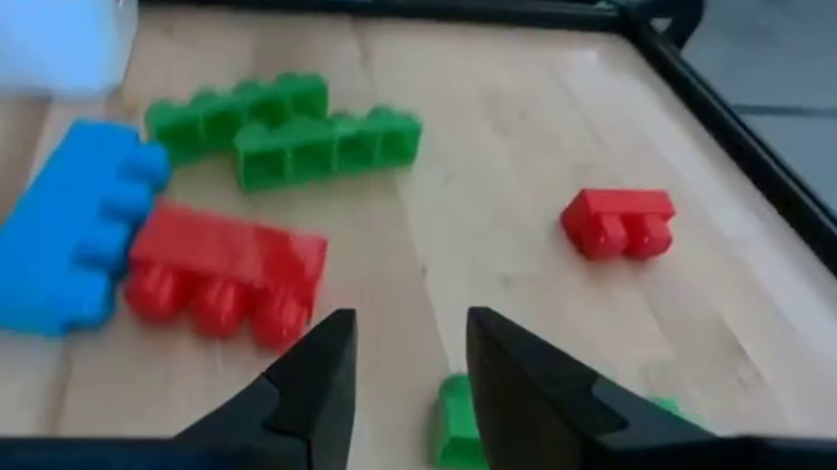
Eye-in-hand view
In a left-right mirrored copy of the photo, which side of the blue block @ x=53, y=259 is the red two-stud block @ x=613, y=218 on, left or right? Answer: left
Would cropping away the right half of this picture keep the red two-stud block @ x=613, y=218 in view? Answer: no
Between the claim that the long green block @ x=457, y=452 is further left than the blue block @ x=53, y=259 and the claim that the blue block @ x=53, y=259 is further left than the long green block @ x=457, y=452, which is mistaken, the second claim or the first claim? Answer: the first claim
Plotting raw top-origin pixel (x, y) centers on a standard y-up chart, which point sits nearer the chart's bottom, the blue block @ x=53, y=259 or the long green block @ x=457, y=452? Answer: the blue block
